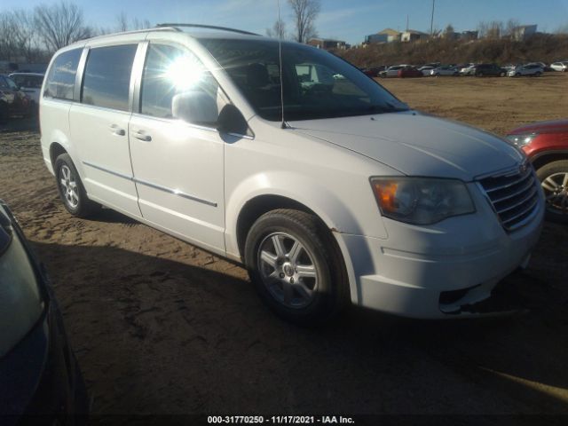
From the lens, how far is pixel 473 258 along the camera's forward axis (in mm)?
2205

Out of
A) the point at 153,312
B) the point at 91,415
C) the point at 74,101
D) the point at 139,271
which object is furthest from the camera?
the point at 74,101

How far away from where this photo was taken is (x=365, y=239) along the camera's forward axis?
2.28 meters

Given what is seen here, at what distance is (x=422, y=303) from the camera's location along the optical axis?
2.27m

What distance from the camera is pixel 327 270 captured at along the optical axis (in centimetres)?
247

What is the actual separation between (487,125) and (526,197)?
10622mm

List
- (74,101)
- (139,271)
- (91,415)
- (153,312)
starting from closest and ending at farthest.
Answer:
(91,415) < (153,312) < (139,271) < (74,101)

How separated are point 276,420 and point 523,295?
2137 mm

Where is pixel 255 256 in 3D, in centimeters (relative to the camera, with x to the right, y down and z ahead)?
(-19, 29, 289)

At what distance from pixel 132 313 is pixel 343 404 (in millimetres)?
1604

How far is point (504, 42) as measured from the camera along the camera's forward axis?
63031mm

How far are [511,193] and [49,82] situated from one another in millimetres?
5049

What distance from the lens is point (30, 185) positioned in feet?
21.4

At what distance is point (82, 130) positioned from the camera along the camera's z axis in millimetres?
4211

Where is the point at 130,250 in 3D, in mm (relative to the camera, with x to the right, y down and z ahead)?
(-1451, 355, 4074)

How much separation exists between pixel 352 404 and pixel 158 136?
231 cm

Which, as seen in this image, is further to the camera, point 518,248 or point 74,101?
point 74,101

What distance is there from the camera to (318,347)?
2.64 meters

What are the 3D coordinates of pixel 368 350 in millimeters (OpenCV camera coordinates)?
(515, 832, 2625)

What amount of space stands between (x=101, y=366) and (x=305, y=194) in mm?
1536

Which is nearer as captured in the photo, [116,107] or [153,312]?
[153,312]

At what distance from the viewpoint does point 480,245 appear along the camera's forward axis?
2217 mm
